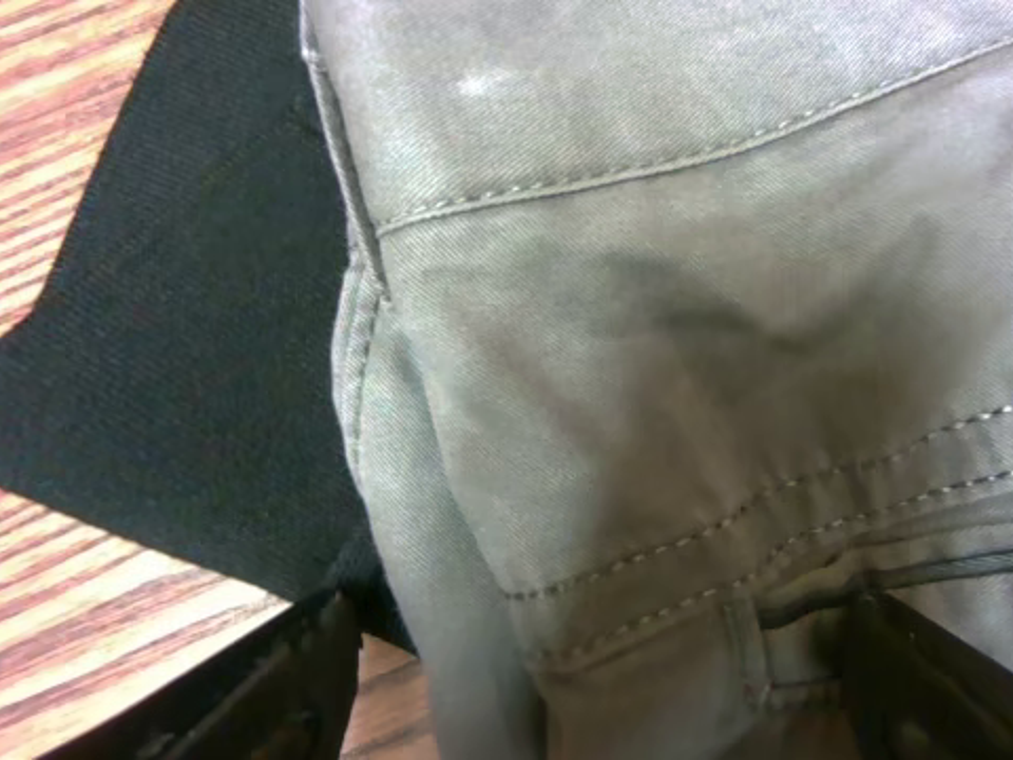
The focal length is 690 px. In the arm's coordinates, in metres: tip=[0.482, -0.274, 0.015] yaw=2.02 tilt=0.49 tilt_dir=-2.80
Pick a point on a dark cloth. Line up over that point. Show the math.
Dark cloth: pixel (138, 410)
Going straight down, the gripper lands at: (595, 611)
Gap right in the picture ~ -0.076 m
Gap up in the picture ~ 0.030 m
Picture right, in the arm's axes = (cos(yaw), sin(yaw)) = (cos(2.02), sin(2.02)) = (-0.434, 0.901)
Picture up, in the arm's axes = (-sin(yaw), cos(yaw)) = (-0.901, -0.434)
Move = gap right * picture right + gap up * picture up = -0.076 * (-0.434, 0.901) + 0.030 * (-0.901, -0.434) = (0.006, -0.081) m
New position = tip + move = (0.482, -0.274) + (0.006, -0.081) = (0.488, -0.355) m
Length of the move = sqrt(0.006**2 + (-0.081)**2) = 0.081 m
Lined up to begin with (within 0.02 m)? 0.081 >= 0.02, so no
